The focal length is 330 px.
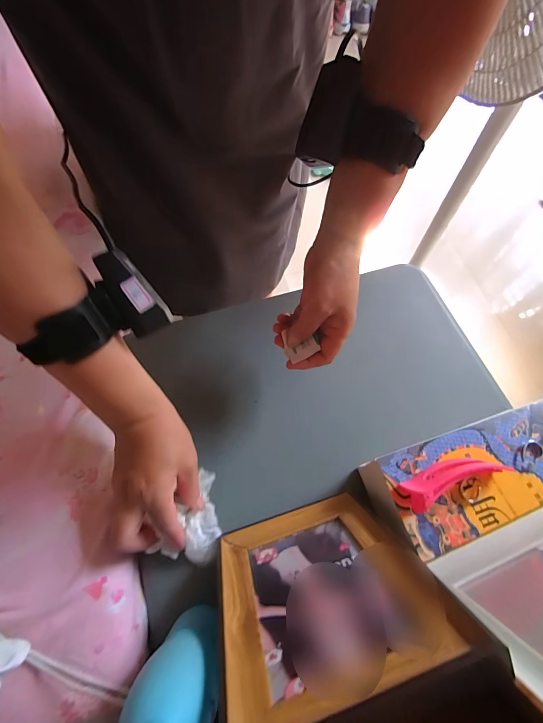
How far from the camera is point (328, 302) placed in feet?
0.979

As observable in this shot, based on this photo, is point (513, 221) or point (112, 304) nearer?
point (112, 304)

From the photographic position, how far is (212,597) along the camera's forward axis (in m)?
0.306

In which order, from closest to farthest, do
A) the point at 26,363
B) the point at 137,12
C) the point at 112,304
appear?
1. the point at 112,304
2. the point at 137,12
3. the point at 26,363

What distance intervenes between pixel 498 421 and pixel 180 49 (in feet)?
1.661

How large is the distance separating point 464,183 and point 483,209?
1299 millimetres

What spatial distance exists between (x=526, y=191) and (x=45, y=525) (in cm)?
198.6

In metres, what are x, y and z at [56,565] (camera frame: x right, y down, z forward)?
(-0.194, 0.184, 0.295)

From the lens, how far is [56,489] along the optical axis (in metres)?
0.321

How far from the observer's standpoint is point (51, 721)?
0.826 ft

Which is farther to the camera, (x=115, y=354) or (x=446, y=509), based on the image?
(x=446, y=509)

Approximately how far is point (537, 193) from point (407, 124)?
5.370ft

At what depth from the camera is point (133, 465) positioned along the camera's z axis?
282 millimetres

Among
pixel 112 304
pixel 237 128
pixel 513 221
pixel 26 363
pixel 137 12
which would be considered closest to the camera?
pixel 112 304

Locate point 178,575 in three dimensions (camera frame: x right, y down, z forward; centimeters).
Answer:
(-9.4, 21.7, 33.2)

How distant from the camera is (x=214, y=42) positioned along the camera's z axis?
1.106 feet

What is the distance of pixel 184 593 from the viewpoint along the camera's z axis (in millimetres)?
321

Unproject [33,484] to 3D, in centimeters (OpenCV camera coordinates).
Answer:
(-23.6, 12.2, 32.5)

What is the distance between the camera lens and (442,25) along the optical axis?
0.232m

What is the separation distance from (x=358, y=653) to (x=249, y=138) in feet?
1.811

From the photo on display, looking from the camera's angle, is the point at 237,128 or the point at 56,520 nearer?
the point at 56,520

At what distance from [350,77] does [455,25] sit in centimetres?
7.3

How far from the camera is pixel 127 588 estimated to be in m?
0.303
